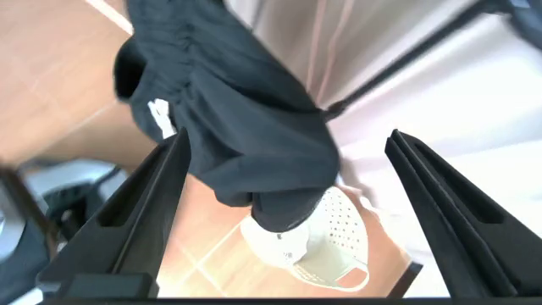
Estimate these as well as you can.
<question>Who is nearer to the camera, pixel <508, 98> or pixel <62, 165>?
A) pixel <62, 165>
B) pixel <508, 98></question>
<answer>B)</answer>
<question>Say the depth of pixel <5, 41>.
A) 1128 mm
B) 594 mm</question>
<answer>A)</answer>
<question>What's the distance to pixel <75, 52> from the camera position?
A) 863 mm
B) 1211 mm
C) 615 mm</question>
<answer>B)</answer>
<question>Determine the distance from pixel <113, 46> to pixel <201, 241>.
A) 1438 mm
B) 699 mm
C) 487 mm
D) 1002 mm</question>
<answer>D)</answer>
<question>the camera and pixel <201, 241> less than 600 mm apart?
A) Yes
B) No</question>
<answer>B)</answer>
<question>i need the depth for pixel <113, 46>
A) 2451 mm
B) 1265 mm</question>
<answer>B)</answer>
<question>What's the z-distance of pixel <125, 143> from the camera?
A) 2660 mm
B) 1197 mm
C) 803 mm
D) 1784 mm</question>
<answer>B)</answer>
